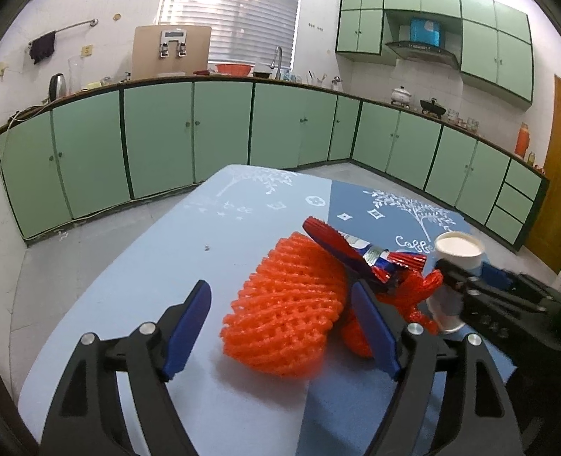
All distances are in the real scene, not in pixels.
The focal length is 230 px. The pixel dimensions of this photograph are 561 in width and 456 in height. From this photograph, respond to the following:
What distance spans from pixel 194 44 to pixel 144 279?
1626 mm

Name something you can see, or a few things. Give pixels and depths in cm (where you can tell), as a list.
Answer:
- blue table [192, 243]: 25.1 cm
- cup [453, 258]: 14.5 cm
- orange foam fruit net [287, 309]

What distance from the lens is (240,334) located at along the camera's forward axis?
0.366 ft

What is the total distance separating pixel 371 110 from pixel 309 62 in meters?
0.89

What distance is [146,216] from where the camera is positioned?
118.4 centimetres

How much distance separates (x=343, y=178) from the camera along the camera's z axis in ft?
6.57

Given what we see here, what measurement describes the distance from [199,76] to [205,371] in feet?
4.72

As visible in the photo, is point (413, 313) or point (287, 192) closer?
point (413, 313)

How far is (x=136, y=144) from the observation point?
3.472 ft

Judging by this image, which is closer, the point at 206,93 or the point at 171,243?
the point at 171,243

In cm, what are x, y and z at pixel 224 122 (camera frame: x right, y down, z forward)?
(-37.3, -69.7, 135.4)

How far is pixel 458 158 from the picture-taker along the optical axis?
1503 millimetres

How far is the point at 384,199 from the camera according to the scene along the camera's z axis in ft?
1.32

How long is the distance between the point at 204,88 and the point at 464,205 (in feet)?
7.55

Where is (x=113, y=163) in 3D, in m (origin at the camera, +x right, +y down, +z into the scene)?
(-0.964, -0.372, 1.005)

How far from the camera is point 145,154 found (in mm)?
1125

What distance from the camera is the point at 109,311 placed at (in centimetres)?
15.3

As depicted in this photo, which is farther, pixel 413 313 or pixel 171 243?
pixel 171 243
